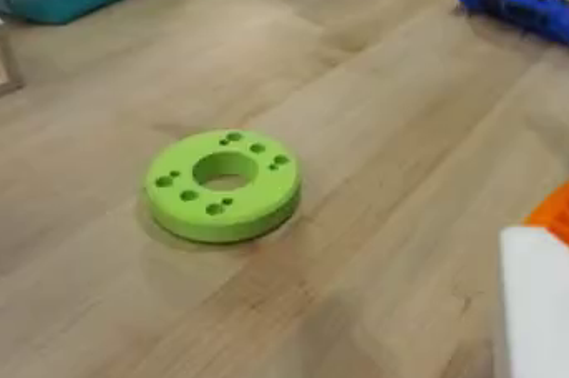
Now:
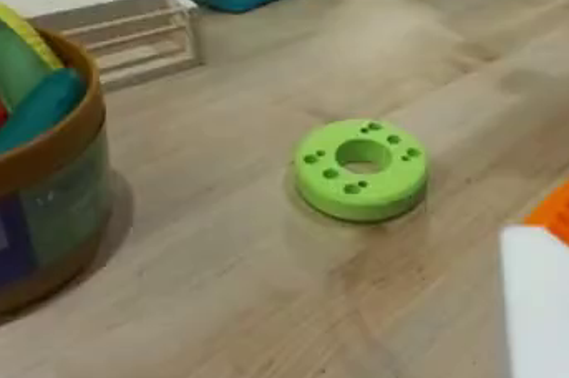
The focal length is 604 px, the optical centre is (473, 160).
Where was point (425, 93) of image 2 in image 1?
[289, 93]
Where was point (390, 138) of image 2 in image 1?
[254, 147]
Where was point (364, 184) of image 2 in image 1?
[228, 202]
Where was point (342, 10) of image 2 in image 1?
[186, 10]
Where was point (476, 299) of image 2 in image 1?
[367, 305]
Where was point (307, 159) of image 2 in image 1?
[160, 183]
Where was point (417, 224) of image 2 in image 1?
[293, 236]
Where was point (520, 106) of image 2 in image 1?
[392, 96]
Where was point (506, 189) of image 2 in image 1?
[387, 185]
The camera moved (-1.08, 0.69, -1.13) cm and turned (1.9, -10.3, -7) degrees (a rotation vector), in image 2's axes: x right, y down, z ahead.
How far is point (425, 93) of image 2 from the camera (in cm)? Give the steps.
In image 1: (289, 93)
Lens distortion: small
With the camera's turn undone = (289, 93) rotated by (-1.9, 10.3, 7) degrees = (411, 101)
Parallax in x = 411 - 425 = -14 px
Pixels from centre = 411 - 473 = -62 px
Depth = (focal length * move right - pixels from centre * move ahead) / parallax = (604 * (-1.08) - (-62) * (-1.13)) / (-14) = (-652.32 - 70.06) / (-14) = -722.38 / (-14) = 51.6 cm
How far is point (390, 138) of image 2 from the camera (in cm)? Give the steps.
In image 1: (254, 147)
Lens distortion: small
With the camera's turn undone = (254, 147) rotated by (-1.9, 10.3, 7) degrees = (372, 148)
Parallax in x = 372 - 390 = -18 px
Pixels from centre = 372 - 473 = -101 px
Depth = (focal length * move right - pixels from centre * move ahead) / parallax = (604 * (-1.08) - (-101) * (-1.13)) / (-18) = (-652.32 - 114.13) / (-18) = -766.45 / (-18) = 42.6 cm
